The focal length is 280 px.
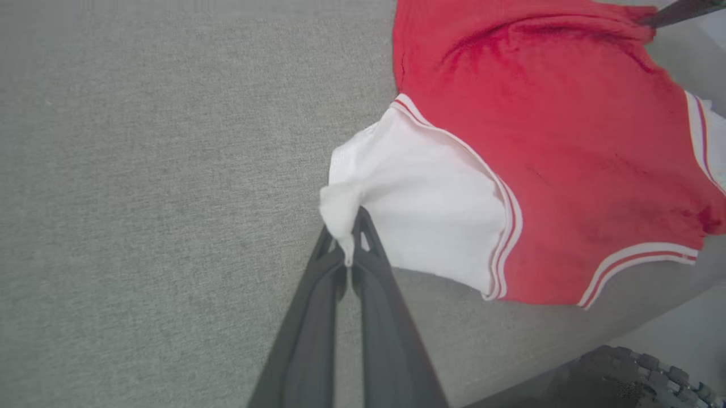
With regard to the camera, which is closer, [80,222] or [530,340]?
[80,222]

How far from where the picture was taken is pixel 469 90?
9.62 inches

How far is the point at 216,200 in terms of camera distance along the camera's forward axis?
0.578 ft

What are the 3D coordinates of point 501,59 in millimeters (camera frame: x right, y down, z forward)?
(134, -130, 264)

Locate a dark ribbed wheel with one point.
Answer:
(624,374)

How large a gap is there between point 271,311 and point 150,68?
204 mm

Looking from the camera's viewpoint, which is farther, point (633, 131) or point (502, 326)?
point (633, 131)

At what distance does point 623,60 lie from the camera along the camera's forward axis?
292 millimetres

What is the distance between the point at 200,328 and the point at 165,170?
10.1cm

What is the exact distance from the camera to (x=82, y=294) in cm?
14.7

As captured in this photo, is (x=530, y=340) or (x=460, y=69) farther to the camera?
(x=460, y=69)

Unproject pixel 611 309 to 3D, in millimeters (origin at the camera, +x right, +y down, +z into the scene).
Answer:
(187, 87, 200)

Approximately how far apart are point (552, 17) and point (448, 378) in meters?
0.354

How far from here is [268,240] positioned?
6.84 inches

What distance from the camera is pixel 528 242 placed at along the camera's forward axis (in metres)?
0.196

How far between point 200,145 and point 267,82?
71 mm

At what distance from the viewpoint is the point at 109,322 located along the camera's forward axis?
0.477 ft

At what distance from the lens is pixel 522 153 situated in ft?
0.742
